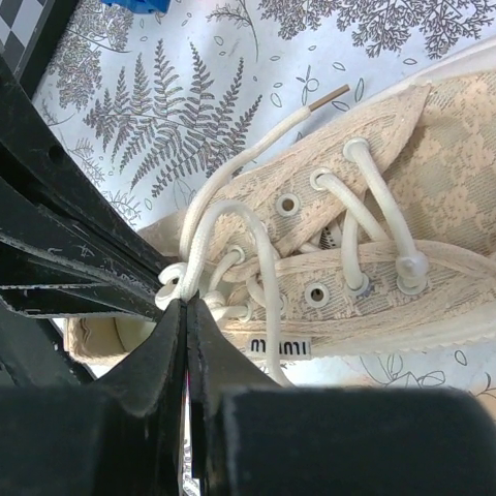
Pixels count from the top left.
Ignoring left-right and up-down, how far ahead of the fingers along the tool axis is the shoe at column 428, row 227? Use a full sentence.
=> The gripper's remaining advance to be level with the shoe at column 428, row 227 is 1.5 centimetres.
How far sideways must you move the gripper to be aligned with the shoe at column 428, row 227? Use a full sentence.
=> To line the gripper up with the shoe at column 428, row 227, it needs to move 7.7 centimetres to the right.
